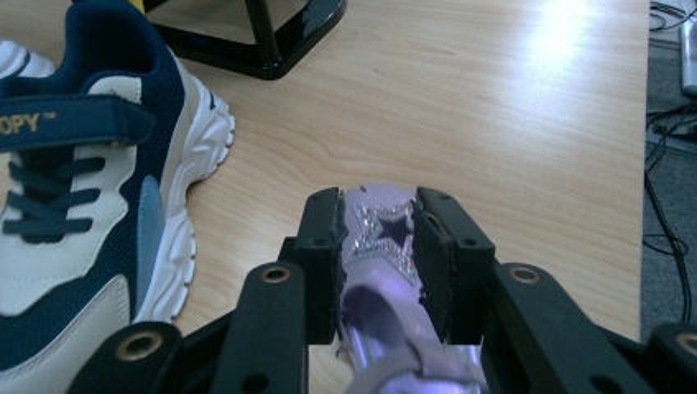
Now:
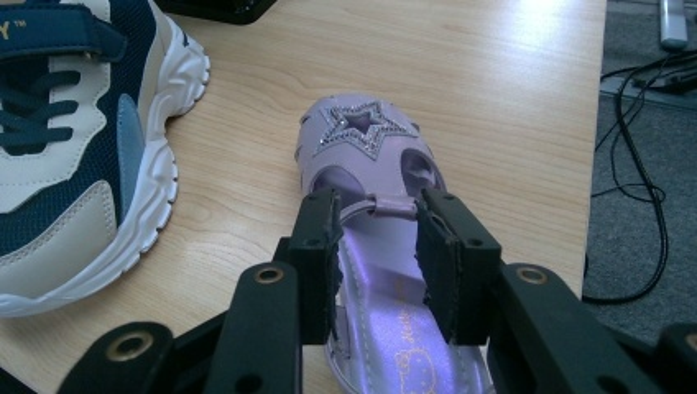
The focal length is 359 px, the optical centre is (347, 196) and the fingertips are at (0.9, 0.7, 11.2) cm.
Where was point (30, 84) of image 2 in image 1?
[53, 169]
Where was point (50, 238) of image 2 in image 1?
[58, 348]
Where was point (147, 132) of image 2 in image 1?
[167, 209]
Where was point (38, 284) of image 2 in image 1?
out of view
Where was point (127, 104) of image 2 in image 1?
[150, 186]
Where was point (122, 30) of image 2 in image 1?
[151, 108]
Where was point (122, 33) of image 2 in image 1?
[151, 112]
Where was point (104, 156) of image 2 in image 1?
[122, 248]
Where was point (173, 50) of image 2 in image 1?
[199, 116]
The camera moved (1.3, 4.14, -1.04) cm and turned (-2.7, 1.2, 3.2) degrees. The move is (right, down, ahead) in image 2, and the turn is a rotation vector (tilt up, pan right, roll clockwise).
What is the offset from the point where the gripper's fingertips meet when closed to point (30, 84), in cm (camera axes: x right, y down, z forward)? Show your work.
Match in image 1: (53, 169)
Lens distortion: small
Without the rotation = (53, 169) rotated by (2.7, -1.2, -3.2) degrees = (38, 168)
Disparity in y = 168 - 84 = 84 px
Pixels from centre = 168 - 196 = -28 px
Depth = (focal length * move down - pixels from centre * move ahead) / disparity = (359 * 4.14 - (-28) * (-1.04)) / 84 = (1486.26 - 29.12) / 84 = 1457.14 / 84 = 17.3 cm
Right of the camera: about -15.4 cm
Down from the camera: about -5.5 cm
Offset = (right, down, depth) - fingertips = (-15.4, -5.5, 17.3) - (0.9, 0.7, 11.2) = (-16.3, -6.2, 6.1) cm
If I closed now, would that point be between the fingertips? no
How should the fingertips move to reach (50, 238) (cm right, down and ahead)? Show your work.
Match in image 1: (58, 348)
Lens distortion: small
Without the rotation = (58, 348) rotated by (2.7, -1.2, -3.2) degrees = (60, 347)
Disparity in y = 347 - 238 = 109 px
Pixels from centre = 347 - 196 = 151 px
Depth = (focal length * move down - pixels from centre * move ahead) / disparity = (359 * 4.14 - 151 * (-1.04)) / 109 = (1486.26 - (-157.04)) / 109 = 1643.3 / 109 = 15.1 cm
Right of the camera: about -12.7 cm
Down from the camera: about 1.8 cm
Offset = (right, down, depth) - fingertips = (-12.7, 1.8, 15.1) - (0.9, 0.7, 11.2) = (-13.6, 1.1, 3.9) cm
If I closed now, would that point be between the fingertips? no
